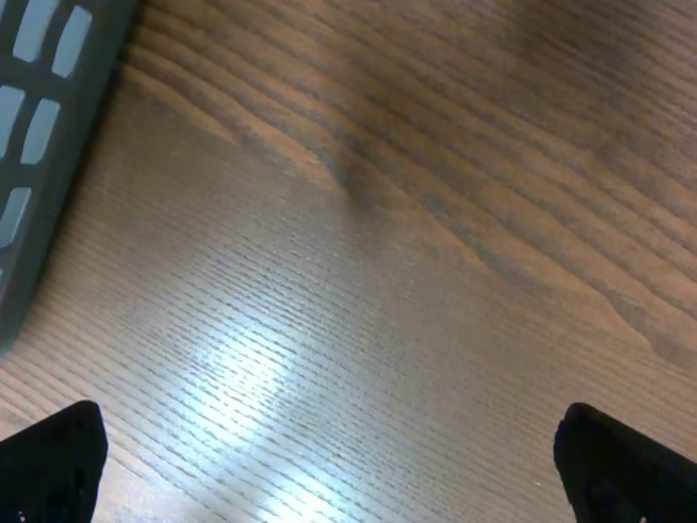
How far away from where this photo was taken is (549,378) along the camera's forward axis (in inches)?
9.16

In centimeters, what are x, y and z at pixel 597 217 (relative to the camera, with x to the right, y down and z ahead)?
(11.6, -2.1, 22.4)

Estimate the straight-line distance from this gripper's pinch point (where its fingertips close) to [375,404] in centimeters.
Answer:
14.9

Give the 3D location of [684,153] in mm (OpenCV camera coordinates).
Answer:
(153, -49, 219)

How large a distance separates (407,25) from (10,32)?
0.16m

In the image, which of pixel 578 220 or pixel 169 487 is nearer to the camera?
pixel 578 220

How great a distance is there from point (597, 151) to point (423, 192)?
81mm

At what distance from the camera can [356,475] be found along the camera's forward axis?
242 mm

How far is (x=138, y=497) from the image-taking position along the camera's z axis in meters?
0.25

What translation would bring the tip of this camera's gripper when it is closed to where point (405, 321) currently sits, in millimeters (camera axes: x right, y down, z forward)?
(33, -4, 138)

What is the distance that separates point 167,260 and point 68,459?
0.16 m

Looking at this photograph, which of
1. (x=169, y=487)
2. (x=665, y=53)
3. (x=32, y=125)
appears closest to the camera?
(x=32, y=125)

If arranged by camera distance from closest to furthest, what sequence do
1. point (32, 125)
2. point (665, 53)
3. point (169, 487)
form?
point (32, 125) → point (665, 53) → point (169, 487)

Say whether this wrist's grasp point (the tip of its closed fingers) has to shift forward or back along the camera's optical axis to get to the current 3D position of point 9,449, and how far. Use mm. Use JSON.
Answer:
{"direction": "back", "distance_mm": 26}

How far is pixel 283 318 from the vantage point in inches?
9.27

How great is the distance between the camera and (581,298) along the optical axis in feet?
0.75

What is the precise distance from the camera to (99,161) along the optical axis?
0.23 m

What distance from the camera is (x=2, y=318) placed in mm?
213

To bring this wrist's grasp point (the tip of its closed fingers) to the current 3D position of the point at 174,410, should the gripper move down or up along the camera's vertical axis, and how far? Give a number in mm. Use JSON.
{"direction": "down", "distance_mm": 44}

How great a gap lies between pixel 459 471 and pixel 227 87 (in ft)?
0.73

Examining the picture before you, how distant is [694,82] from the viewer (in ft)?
0.71

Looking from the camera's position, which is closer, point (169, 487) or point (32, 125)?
point (32, 125)

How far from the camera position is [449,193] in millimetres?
226

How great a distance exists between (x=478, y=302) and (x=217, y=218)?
0.441 feet

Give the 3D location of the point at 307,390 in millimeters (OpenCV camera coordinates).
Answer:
(-21, 65, 239)

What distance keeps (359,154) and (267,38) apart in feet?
0.23

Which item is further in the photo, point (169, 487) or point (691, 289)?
point (169, 487)
